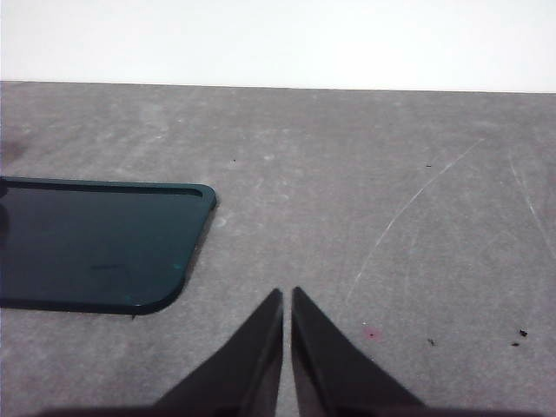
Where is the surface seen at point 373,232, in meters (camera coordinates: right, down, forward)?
(0.078, 0.022, 0.345)

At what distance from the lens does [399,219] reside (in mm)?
362

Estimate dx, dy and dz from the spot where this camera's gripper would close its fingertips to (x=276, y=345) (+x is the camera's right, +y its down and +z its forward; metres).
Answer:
(-0.003, 0.005, -0.024)

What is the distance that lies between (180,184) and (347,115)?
297 mm

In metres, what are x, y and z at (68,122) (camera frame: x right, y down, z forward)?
(-0.304, -0.120, 0.552)

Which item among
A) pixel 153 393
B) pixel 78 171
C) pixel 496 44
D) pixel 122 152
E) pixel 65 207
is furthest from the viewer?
pixel 496 44

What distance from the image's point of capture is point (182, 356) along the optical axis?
0.24 meters

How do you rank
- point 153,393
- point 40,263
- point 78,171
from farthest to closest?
point 78,171, point 40,263, point 153,393

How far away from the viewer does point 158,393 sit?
218mm

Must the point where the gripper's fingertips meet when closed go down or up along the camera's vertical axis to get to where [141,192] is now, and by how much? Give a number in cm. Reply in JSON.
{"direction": "up", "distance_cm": 4.5}

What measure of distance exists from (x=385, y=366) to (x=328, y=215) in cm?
15.8

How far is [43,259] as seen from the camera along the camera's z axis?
306mm

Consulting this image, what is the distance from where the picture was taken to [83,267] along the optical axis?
11.79 inches

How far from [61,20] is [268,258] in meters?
0.61

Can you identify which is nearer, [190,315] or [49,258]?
[190,315]

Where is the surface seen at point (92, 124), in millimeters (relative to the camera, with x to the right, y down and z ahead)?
(-267, -115, 547)

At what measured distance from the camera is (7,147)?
0.48 metres

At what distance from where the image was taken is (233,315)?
265mm

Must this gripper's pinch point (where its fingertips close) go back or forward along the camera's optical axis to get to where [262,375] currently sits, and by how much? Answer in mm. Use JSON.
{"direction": "back", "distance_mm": 41}

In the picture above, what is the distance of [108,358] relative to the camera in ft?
0.78

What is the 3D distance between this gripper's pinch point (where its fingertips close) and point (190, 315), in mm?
162

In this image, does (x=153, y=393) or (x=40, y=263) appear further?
(x=40, y=263)

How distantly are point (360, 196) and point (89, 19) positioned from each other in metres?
0.57

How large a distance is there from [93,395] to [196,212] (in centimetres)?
17.6

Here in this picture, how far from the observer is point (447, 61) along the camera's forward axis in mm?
654

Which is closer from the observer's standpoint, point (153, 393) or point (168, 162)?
point (153, 393)

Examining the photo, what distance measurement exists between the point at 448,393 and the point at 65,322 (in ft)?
0.79
